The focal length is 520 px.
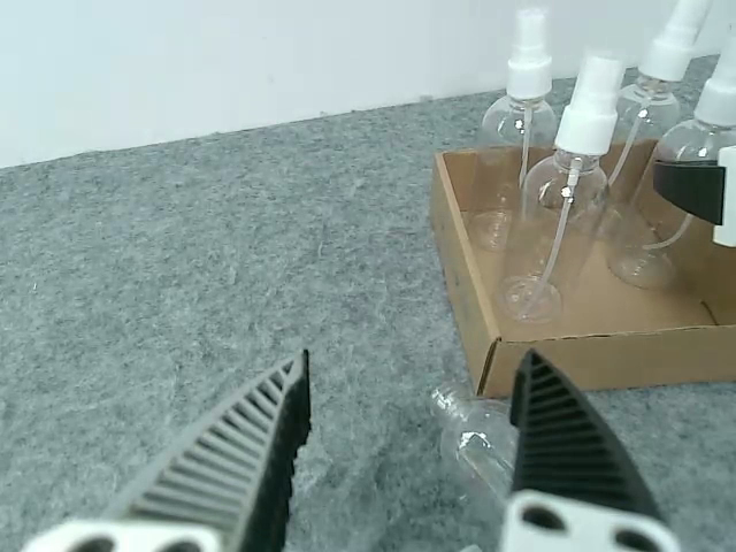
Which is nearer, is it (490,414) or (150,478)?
(150,478)

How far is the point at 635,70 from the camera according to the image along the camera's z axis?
521mm

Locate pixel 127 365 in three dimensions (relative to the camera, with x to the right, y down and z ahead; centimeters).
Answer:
(-13.2, 4.7, 28.7)

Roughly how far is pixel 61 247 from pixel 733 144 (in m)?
0.40

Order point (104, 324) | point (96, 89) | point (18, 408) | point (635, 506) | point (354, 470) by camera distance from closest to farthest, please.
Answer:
point (635, 506)
point (354, 470)
point (18, 408)
point (104, 324)
point (96, 89)

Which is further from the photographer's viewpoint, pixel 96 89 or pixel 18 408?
pixel 96 89

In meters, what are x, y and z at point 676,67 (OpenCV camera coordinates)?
(0.161, -0.110, 0.269)

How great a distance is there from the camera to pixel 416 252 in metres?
0.34

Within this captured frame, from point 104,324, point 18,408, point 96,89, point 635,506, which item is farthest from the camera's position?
point 96,89

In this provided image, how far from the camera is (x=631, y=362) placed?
250 mm

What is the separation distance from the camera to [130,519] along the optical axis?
0.248 feet

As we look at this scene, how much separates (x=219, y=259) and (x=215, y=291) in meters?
0.03

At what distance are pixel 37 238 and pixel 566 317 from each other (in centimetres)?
35.6

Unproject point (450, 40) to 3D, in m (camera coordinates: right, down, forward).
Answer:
(0.074, -0.211, 0.460)

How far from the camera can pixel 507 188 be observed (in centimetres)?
32.7

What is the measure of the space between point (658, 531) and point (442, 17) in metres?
0.46

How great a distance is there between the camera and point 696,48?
0.53 m

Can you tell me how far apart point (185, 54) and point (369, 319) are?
270mm

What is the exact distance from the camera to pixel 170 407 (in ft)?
0.88

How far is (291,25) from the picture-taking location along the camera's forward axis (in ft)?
1.37

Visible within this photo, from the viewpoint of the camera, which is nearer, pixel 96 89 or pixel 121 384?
pixel 121 384

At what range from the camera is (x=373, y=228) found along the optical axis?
362 mm

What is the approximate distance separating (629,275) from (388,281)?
0.491 feet
